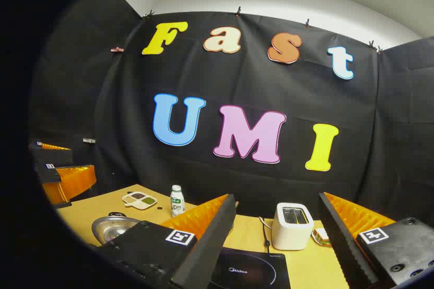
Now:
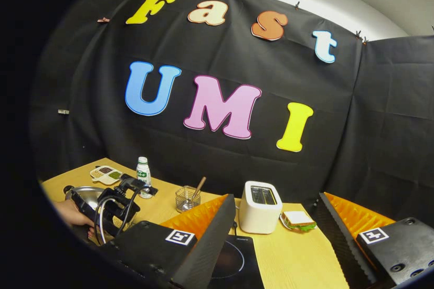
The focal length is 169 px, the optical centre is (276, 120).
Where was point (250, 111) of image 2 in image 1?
[276, 137]
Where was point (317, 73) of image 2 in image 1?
[338, 91]
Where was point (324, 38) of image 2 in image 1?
[340, 54]
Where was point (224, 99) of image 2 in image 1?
[250, 127]
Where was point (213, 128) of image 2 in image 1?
[243, 155]
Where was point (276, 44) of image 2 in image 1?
[294, 66]
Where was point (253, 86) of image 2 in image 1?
[278, 111]
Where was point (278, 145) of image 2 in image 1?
[307, 166]
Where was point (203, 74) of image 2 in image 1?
[228, 103]
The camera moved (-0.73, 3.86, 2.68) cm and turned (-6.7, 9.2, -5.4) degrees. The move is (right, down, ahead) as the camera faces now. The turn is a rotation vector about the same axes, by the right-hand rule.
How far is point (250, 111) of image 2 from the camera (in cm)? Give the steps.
In image 1: (276, 137)
Lens distortion: small
Corrected for the turn = (276, 137) rotated by (6.7, -9.2, 5.4) degrees = (248, 116)
Parallax in y = 116 - 111 = 5 px, too small to triangulate
Estimated depth ≈ 93.9 cm
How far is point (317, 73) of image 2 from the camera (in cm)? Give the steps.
In image 1: (338, 91)
Lens distortion: too large to triangulate
Estimated depth ≈ 107.1 cm
